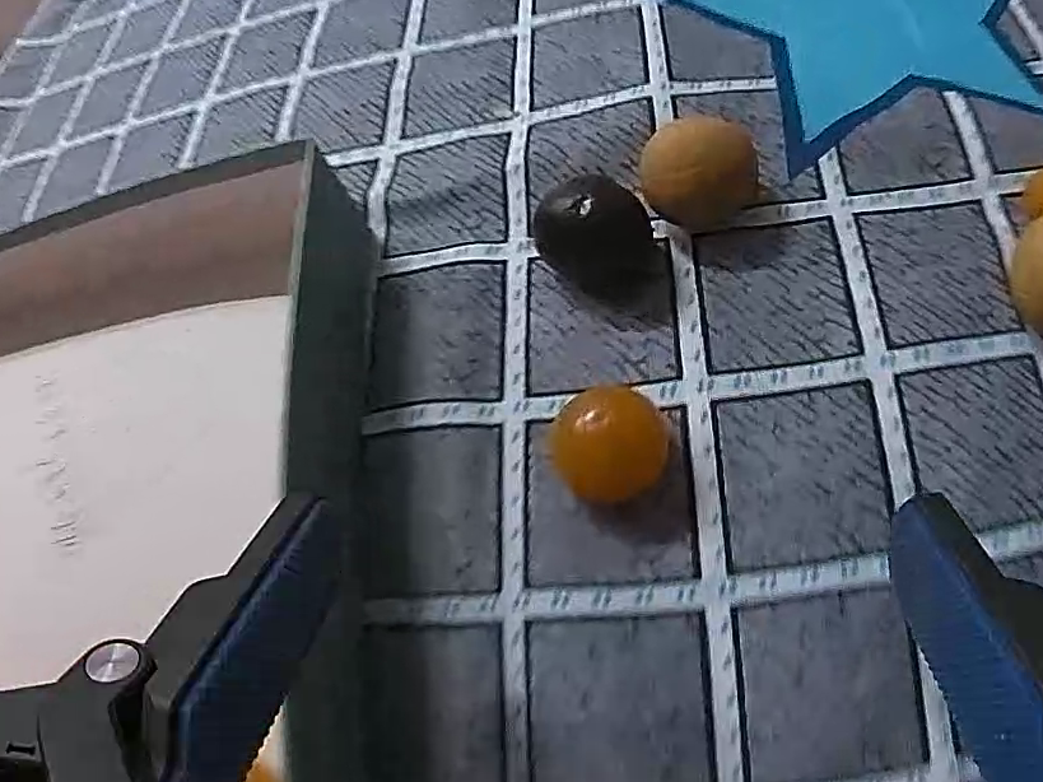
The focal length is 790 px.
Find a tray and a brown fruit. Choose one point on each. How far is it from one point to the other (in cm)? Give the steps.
Tray: pixel (65, 419), depth ~ 17.9 cm
Brown fruit: pixel (702, 178), depth ~ 17.2 cm
Offset in the image plane ~ 18.3 cm
Depth offset = 17.9 - 17.2 = 0.7 cm
Straight-line distance = sqrt(offset in the image plane**2 + depth offset**2) = sqrt(18.3**2 + 0.7**2) = 18.3 cm
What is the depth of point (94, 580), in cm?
15.2
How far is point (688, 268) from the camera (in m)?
0.180
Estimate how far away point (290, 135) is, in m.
0.227
